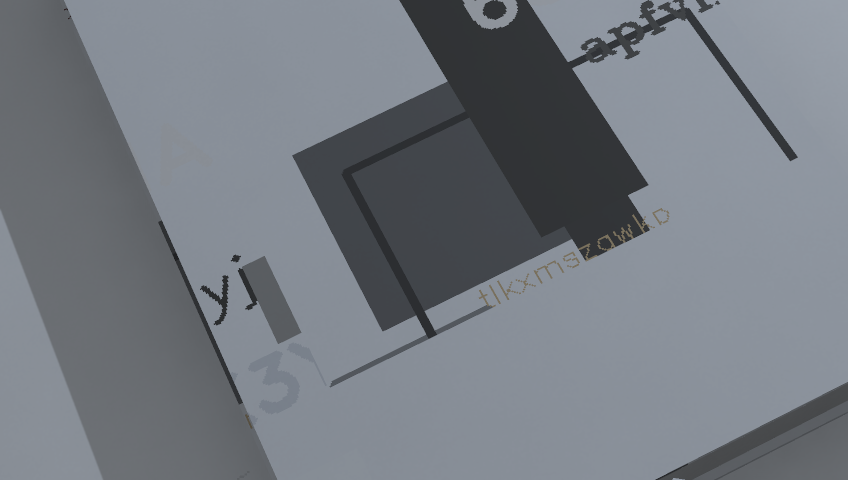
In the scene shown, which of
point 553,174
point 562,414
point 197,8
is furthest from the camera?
point 197,8

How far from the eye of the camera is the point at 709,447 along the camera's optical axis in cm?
29.5

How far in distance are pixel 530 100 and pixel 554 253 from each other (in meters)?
0.038

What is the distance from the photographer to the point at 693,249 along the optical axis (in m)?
0.316

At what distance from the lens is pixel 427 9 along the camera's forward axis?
355 millimetres

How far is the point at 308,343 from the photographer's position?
1.044ft

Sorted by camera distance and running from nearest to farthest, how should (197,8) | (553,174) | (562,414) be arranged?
(562,414), (553,174), (197,8)

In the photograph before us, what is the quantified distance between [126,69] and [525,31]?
0.092m

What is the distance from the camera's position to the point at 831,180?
319 millimetres

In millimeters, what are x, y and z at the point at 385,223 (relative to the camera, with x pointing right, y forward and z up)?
(-8, 329, 3)

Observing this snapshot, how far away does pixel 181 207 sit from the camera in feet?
1.111

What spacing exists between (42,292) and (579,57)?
13.2 cm

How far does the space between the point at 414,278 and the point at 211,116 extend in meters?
0.064

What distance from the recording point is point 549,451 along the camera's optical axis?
0.299 metres

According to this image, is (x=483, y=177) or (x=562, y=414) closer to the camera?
(x=562, y=414)

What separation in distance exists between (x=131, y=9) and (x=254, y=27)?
3.1cm

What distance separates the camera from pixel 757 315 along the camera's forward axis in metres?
0.307

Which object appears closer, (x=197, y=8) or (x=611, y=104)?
(x=611, y=104)

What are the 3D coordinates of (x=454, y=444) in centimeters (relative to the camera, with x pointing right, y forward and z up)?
(0.6, 30.3, -4.0)

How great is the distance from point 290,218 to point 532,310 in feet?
0.187

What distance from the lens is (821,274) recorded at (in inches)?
12.16

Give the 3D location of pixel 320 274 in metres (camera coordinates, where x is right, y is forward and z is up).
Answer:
(-0.022, 0.325, -0.007)
